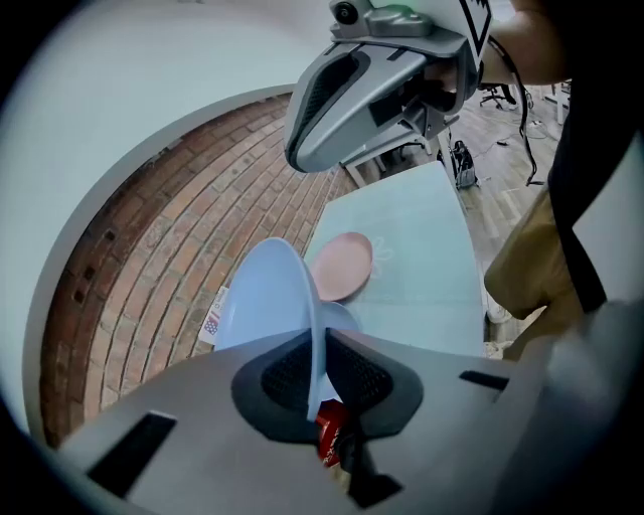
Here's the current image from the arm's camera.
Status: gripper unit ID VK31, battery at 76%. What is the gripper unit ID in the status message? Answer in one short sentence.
The gripper unit ID is VK31.
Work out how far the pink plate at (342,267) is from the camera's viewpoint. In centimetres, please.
About 56.2cm.
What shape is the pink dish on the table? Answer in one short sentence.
The pink dish is round.
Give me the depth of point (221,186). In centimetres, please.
About 53.4cm.
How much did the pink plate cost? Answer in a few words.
Can't tell from the photo.
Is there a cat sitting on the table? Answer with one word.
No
